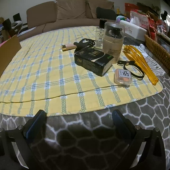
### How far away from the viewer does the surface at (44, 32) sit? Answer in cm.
The distance from the camera to the surface at (44, 32) is 75.7 cm.

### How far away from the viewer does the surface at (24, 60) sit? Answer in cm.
The distance from the camera to the surface at (24, 60) is 21.2 cm.

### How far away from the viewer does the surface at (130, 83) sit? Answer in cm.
The distance from the camera to the surface at (130, 83) is 13.3 cm.

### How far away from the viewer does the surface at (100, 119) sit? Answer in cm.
The distance from the camera to the surface at (100, 119) is 10.6 cm.

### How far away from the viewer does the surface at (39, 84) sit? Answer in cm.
The distance from the camera to the surface at (39, 84) is 14.4 cm.

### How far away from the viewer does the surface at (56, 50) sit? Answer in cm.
The distance from the camera to the surface at (56, 50) is 23.3 cm.

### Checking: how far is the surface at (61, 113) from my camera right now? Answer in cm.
The camera is separated from the surface at (61, 113) by 11.0 cm.

